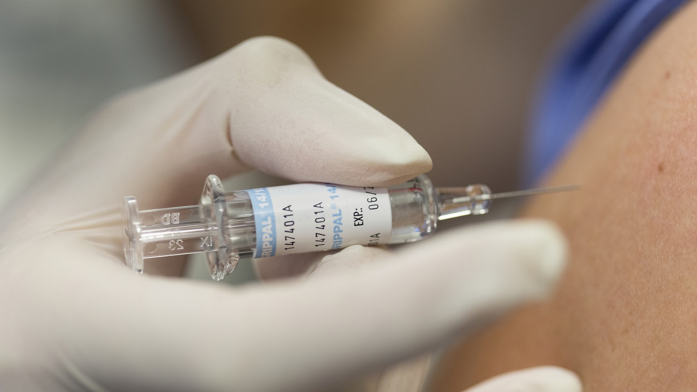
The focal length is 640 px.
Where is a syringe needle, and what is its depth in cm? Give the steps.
Location: (516, 193)
Opposite edges: (452, 200), (579, 186)
Size in pixels = √((579 - 452)² + (200 - 186)²) = 128 px
True size ≈ 1.9 cm
Depth = focal length × true size / size in pixels = 640 × 1.9 / 128 = 9.5 cm
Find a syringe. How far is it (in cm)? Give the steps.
Location: (297, 220)
Opposite edges: (126, 237), (572, 188)
Size in pixels = √((572 - 126)² + (237 - 188)²) = 449 px
True size ≈ 6.1 cm
Depth = focal length × true size / size in pixels = 640 × 6.1 / 449 = 8.7 cm
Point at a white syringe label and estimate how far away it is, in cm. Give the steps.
Location: (319, 217)
Opposite edges: (255, 221), (390, 214)
Size in pixels = √((390 - 255)² + (221 - 214)²) = 135 px
True size ≈ 1.8 cm
Depth = focal length × true size / size in pixels = 640 × 1.8 / 135 = 8.5 cm
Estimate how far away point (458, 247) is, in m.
0.061
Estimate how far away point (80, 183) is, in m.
0.101
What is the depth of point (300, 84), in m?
0.097
